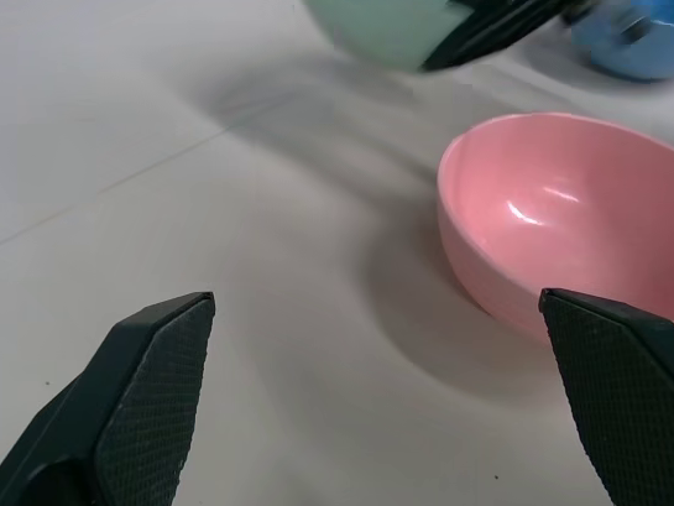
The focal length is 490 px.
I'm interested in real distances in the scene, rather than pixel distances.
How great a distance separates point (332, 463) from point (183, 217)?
159mm

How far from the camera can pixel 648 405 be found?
0.222ft

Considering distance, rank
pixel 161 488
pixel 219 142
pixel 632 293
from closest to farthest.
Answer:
1. pixel 161 488
2. pixel 632 293
3. pixel 219 142

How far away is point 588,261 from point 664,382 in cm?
20.2

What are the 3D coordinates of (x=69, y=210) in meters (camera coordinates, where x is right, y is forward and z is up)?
(-0.150, 0.272, 0.024)

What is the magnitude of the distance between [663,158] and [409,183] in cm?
12.8

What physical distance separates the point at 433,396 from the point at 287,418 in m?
0.06

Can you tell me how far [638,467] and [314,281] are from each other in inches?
7.07

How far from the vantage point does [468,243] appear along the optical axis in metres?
0.19

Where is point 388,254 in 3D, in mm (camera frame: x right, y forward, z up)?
(27, 252, -1)

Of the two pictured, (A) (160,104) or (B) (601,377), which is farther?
(A) (160,104)

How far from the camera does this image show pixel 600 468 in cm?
7.8

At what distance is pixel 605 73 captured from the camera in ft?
1.33

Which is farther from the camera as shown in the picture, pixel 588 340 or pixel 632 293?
pixel 632 293

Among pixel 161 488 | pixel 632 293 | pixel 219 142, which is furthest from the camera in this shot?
pixel 219 142

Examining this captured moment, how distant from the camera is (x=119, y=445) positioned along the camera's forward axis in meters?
0.06

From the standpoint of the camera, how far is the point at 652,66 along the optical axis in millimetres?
383

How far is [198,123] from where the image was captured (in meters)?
0.34

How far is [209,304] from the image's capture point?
9.9cm

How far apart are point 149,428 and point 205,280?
0.576 ft

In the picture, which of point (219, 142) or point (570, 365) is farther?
point (219, 142)

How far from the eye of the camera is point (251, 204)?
0.913 ft

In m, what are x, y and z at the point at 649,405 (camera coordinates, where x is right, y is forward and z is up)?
(0.044, 0.067, -0.021)
